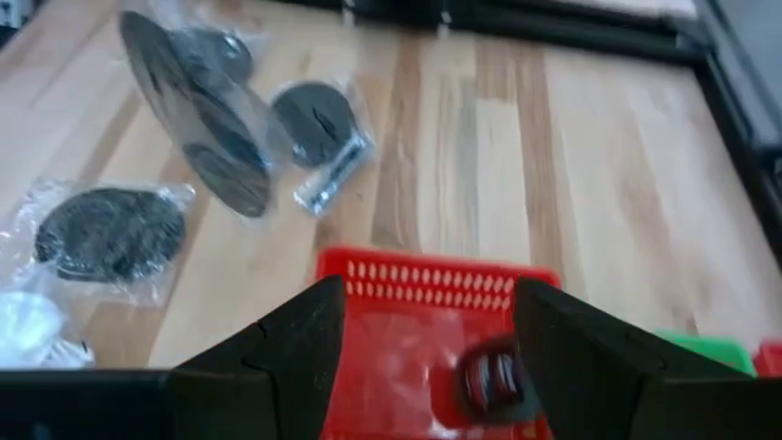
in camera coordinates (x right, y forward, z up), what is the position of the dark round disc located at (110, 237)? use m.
-0.203, 0.282, -0.011

